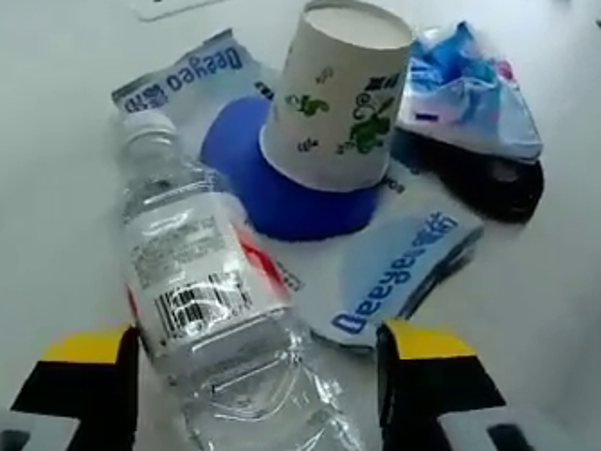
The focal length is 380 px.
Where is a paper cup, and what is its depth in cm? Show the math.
Position in the image: (326, 132)
Edges: (281, 76), (394, 114)
Span in pixels = √((394 - 281)² + (114 - 76)²) = 119 px
Actual span ≈ 5.4 cm
Distance from the camera = focal length × actual span / span in pixels = 380 × 5.4 / 119 = 17.2 cm
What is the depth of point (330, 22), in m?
0.152
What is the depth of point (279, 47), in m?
0.310
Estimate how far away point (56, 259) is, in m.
0.176
